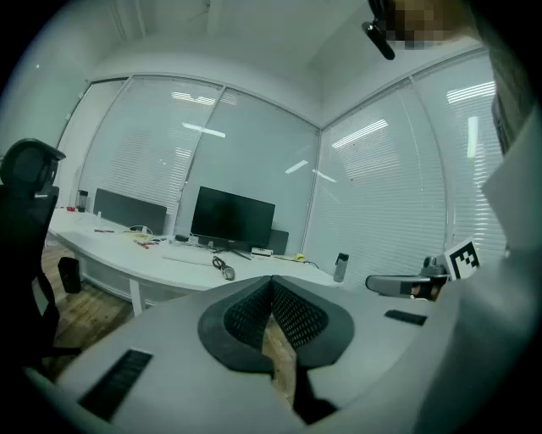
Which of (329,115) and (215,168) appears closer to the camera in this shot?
(215,168)

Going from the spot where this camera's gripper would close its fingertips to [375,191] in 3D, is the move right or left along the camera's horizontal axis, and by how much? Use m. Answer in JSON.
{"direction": "right", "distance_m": 0.733}

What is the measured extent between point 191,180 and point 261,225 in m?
0.704

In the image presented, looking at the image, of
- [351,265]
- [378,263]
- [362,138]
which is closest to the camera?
[378,263]

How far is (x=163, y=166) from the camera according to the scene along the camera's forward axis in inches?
33.62

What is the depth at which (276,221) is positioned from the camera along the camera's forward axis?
1.253 meters

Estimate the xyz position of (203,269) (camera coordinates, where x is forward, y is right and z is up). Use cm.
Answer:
(59.7, -34.8, -28.5)

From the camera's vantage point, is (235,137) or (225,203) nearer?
(225,203)

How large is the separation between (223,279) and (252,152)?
109.3cm

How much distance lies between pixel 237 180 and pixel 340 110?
148.1cm

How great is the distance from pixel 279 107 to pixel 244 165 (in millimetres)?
888

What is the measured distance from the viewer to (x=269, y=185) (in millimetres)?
1222

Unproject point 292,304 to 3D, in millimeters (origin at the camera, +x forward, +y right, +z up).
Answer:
(71, 14, -58)

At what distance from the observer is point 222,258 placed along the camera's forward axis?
0.820m

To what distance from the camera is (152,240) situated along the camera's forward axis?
0.705 meters

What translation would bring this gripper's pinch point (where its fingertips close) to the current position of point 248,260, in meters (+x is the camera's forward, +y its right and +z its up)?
(0.802, -0.169, -0.288)

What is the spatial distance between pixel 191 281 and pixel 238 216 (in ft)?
1.911

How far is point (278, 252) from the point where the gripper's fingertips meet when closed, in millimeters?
1147

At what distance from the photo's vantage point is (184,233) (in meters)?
0.949

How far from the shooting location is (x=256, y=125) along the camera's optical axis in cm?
115.7

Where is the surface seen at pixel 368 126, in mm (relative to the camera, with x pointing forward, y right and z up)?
(818, 860, 770)

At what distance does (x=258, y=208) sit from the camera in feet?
3.381

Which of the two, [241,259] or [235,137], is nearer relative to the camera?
[241,259]

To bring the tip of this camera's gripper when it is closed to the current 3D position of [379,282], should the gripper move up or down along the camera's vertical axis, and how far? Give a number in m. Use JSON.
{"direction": "down", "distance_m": 0.053}

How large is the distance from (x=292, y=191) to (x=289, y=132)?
0.695 metres

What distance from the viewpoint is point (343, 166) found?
106.3cm

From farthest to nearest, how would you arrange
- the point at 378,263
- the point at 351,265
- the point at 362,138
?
the point at 362,138, the point at 351,265, the point at 378,263
